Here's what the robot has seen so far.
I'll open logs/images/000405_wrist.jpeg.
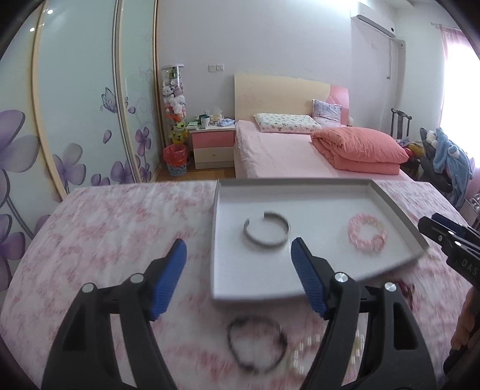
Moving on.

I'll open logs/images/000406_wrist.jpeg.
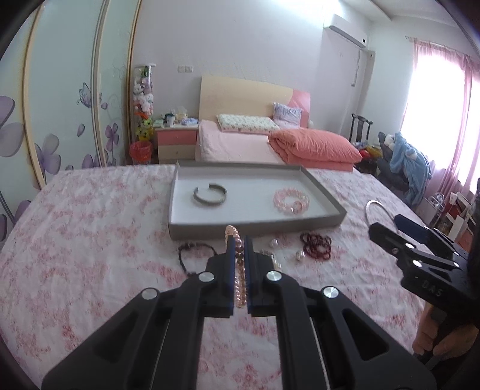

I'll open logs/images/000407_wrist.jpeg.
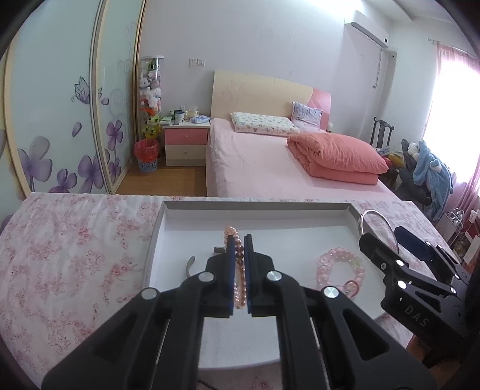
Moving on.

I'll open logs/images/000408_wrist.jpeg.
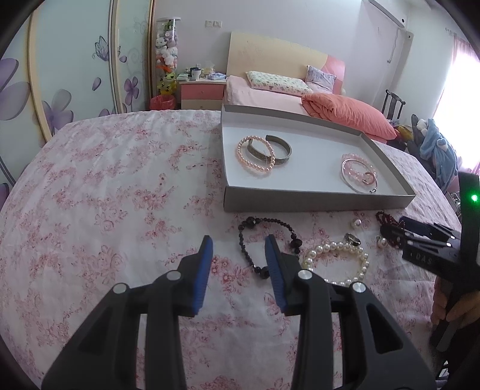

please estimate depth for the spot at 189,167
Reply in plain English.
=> In camera coordinates, the spot at 189,167 has a depth of 0.22 metres.
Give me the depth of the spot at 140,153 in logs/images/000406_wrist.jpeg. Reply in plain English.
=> The depth at the spot at 140,153 in logs/images/000406_wrist.jpeg is 1.69 metres.
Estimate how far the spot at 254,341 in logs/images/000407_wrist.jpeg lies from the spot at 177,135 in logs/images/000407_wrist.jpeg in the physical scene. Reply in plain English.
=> The spot at 177,135 in logs/images/000407_wrist.jpeg and the spot at 254,341 in logs/images/000407_wrist.jpeg are 1.80 metres apart.
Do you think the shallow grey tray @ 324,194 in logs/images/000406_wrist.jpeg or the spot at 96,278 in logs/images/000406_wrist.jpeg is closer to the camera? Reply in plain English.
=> The nearer to the camera, of the shallow grey tray @ 324,194 in logs/images/000406_wrist.jpeg and the spot at 96,278 in logs/images/000406_wrist.jpeg, is the spot at 96,278 in logs/images/000406_wrist.jpeg.
